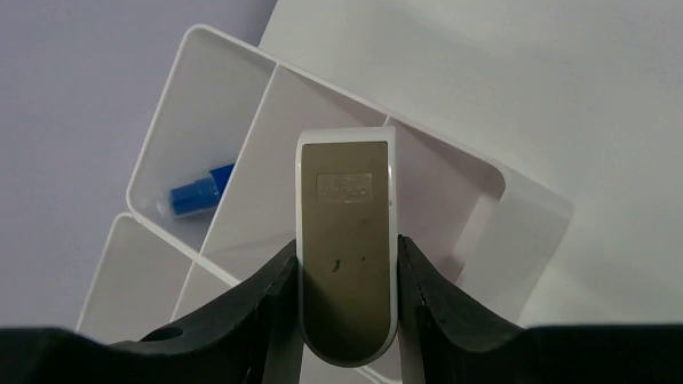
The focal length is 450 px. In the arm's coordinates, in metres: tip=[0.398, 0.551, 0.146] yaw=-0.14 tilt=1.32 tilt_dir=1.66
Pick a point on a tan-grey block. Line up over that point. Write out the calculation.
Tan-grey block: at (346, 244)
Spot straight below the gripper: (502, 283)
Offset right in the picture ~ 0.018 m, after correcting for the viewing angle (in raw pixels, the point is left of the landing spot)
Offset up in the picture ~ -0.006 m, after correcting for the viewing angle (in raw pixels, the point is above the landing spot)
Picture right, in the arm's axes = (cos(yaw), sin(yaw)) = (cos(-0.14), sin(-0.14)) = (0.990, -0.140)
Picture up, in the arm's axes = (-sin(yaw), cos(yaw)) = (0.140, 0.990)
Move = offset right * picture right + offset up * picture up = 0.018 * (0.990, -0.140) + (-0.006) * (0.140, 0.990) = (0.017, -0.008) m
Goal = tip + move = (0.398, 0.551) + (0.017, -0.008) = (0.415, 0.543) m
Distance to move = sqrt(0.017**2 + (-0.008)**2) = 0.019 m
Already lined up (within 0.02 m)? 0.019 < 0.02, so yes
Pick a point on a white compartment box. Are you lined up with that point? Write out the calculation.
White compartment box: at (271, 86)
Spot straight below the gripper: (502, 283)
Offset right in the picture ~ -0.038 m
Offset up in the picture ~ 0.074 m
Picture right, in the arm's axes = (cos(yaw), sin(yaw)) = (cos(-0.14), sin(-0.14)) = (0.990, -0.140)
Picture up, in the arm's axes = (-sin(yaw), cos(yaw)) = (0.140, 0.990)
Move = offset right * picture right + offset up * picture up = -0.038 * (0.990, -0.140) + 0.074 * (0.140, 0.990) = (-0.027, 0.079) m
Goal = tip + move = (0.398, 0.551) + (-0.027, 0.079) = (0.371, 0.630) m
Distance to move = sqrt((-0.027)**2 + 0.079**2) = 0.083 m
Lined up (within 0.02 m)? 0.083 >= 0.02, so no
